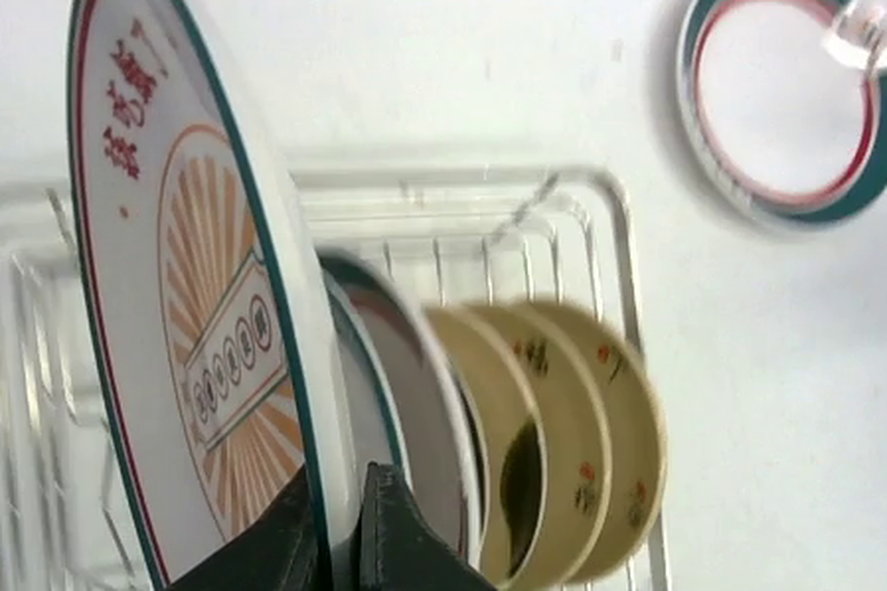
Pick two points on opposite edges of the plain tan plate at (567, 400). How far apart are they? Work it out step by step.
True size ≈ 12.5 cm
Opposite edges: (532, 309), (569, 580)
Size in pixels = √((569 − 532)² + (580 − 309)²) = 274 px
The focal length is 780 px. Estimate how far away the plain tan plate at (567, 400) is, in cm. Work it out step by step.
Distance = focal length × true size / size in pixels = 780 × 12.5 / 274 = 35.6 cm
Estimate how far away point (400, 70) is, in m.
0.467
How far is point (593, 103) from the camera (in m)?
0.503
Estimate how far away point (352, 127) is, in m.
0.458
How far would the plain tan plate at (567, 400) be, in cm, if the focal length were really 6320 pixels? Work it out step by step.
Distance = focal length × true size / size in pixels = 6320 × 12.5 / 274 = 288.3 cm
